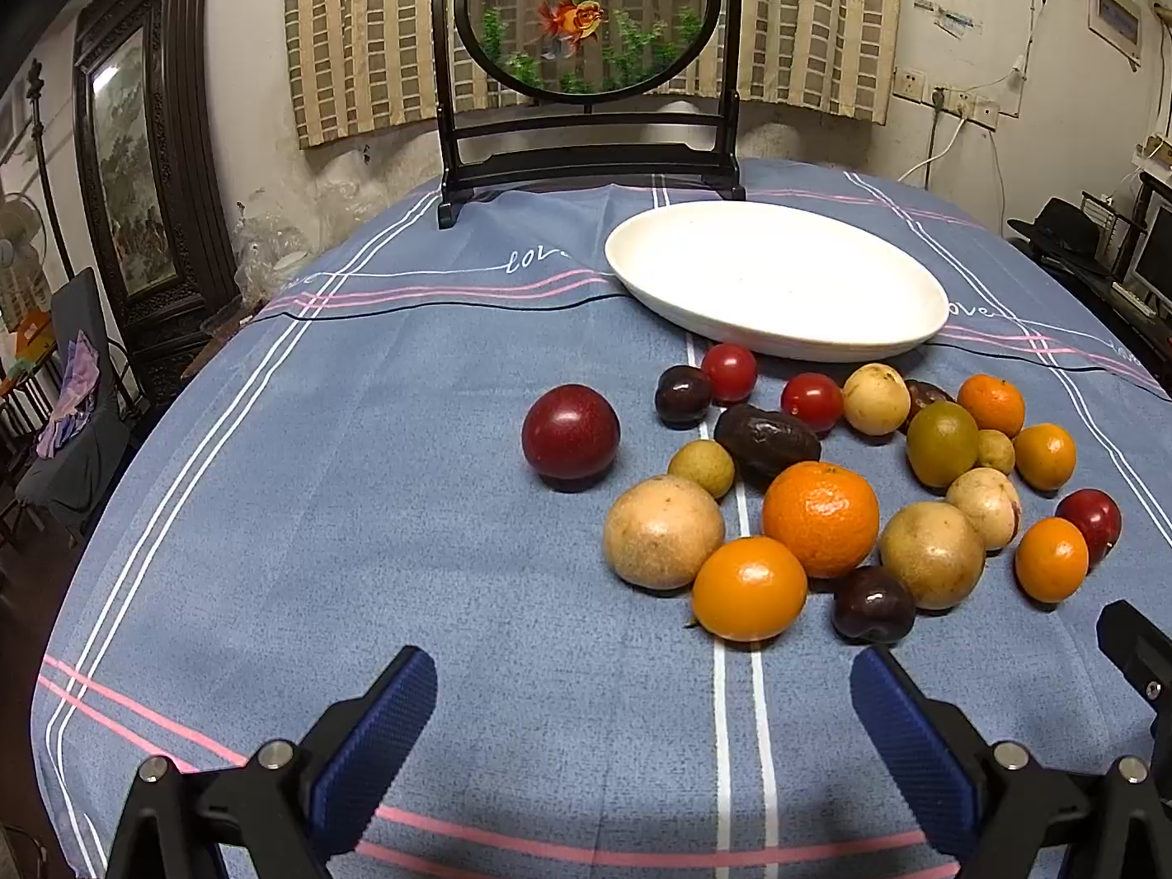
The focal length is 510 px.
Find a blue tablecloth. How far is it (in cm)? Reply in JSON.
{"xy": [393, 492], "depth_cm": 21.9}
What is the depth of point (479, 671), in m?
0.163
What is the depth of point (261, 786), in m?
0.052
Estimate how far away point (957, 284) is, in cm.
38.6
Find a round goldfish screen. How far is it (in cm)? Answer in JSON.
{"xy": [588, 79], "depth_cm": 43.7}
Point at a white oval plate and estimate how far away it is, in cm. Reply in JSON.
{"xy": [773, 278], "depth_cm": 36.0}
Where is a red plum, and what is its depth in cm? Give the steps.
Location: (570, 432)
Edges: (571, 383), (571, 484)
Span in pixels = 484 - 383 = 101 px
Real span ≈ 4.3 cm
Distance from the camera = focal length · real span / span in pixels = 510 · 4.3 / 101 = 21.7 cm
